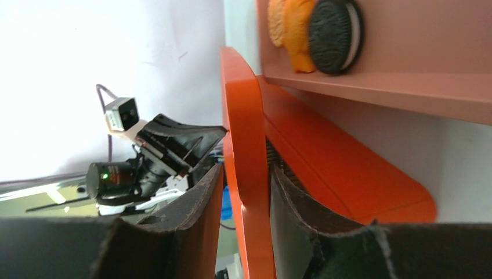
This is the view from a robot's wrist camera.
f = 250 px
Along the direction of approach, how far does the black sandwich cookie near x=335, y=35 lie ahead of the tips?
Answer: Still 0.054m.
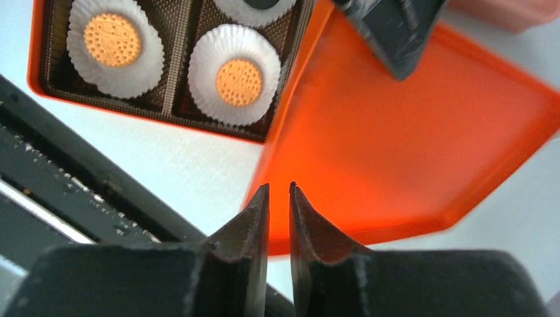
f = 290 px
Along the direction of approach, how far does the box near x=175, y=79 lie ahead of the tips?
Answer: Still 0.137m.
